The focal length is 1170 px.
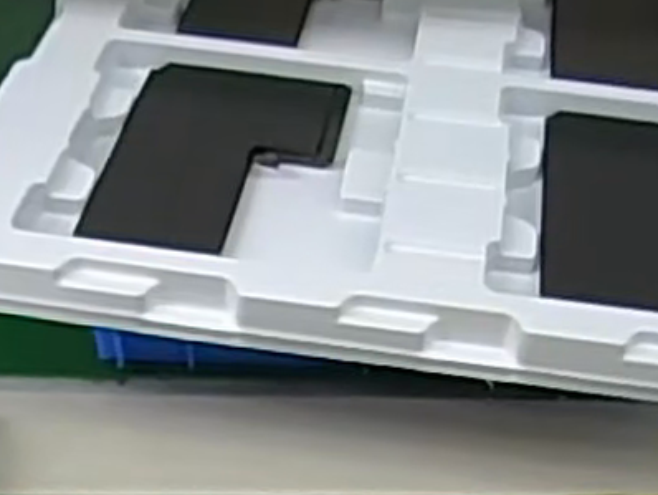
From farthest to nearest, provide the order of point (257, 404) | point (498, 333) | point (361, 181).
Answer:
point (257, 404), point (361, 181), point (498, 333)

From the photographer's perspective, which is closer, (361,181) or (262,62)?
(361,181)

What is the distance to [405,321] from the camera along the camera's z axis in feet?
1.016

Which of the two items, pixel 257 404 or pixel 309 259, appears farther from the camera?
pixel 257 404

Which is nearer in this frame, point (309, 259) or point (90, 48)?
point (309, 259)

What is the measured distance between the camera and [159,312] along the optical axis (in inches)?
12.49

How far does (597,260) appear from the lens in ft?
1.090

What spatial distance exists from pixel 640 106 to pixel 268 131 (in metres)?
0.125

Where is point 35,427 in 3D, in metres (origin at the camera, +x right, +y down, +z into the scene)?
(-0.091, 0.056, 0.371)

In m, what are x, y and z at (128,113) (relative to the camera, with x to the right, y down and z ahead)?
(-0.063, -0.042, 0.371)

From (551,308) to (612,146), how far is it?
84 mm

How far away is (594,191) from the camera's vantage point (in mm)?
353

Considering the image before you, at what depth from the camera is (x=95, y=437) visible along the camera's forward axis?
1.225ft

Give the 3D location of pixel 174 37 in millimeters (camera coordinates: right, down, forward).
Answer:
(-53, -72, 405)

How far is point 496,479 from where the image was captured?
368 millimetres

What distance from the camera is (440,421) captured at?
38.6cm

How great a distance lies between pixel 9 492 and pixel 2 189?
0.091m

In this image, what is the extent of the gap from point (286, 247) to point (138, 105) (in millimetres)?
81

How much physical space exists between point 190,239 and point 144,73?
8.0cm

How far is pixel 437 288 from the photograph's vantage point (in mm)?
312

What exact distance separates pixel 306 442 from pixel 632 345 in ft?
0.402

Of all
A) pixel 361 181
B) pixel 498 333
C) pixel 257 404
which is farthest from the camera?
pixel 257 404

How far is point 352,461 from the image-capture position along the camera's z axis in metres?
0.374
